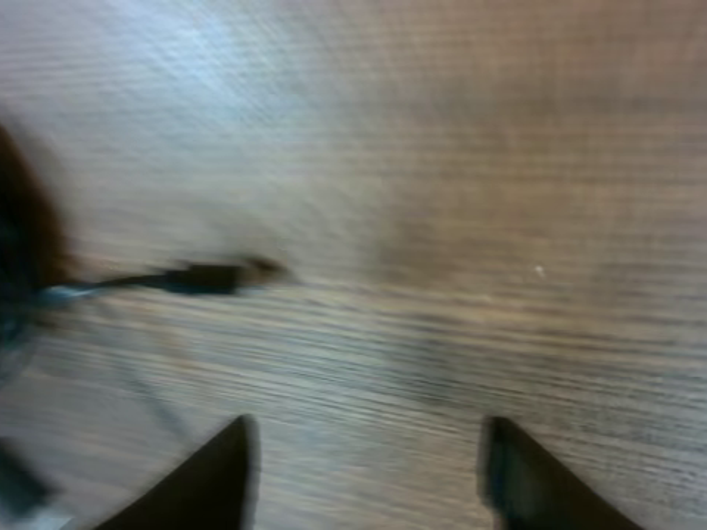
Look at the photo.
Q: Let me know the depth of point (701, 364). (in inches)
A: 3.7 in
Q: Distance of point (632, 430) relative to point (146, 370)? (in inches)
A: 5.3 in
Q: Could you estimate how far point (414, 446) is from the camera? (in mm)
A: 126 mm
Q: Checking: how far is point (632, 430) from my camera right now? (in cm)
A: 10.4 cm
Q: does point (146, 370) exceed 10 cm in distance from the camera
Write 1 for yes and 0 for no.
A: 1
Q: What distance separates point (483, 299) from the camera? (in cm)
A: 10.5 cm
